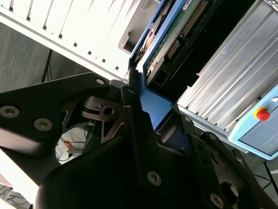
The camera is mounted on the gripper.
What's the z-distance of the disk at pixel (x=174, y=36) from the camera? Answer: Approximately 11.8 cm
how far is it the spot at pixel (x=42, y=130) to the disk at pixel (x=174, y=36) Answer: Approximately 9.4 cm
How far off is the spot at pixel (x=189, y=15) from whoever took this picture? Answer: Approximately 10.8 cm
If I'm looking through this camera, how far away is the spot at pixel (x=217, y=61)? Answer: Approximately 48.1 cm
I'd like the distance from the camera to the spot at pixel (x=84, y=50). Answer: Approximately 46.6 cm
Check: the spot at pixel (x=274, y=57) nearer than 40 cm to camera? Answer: No
